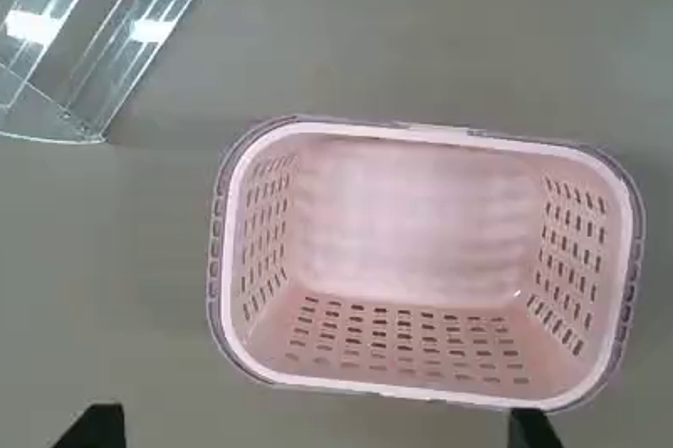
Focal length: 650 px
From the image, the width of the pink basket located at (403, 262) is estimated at 19.7 centimeters.
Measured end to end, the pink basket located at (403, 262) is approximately 29.8 centimeters.
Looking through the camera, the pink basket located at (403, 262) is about 63.2 centimeters away.
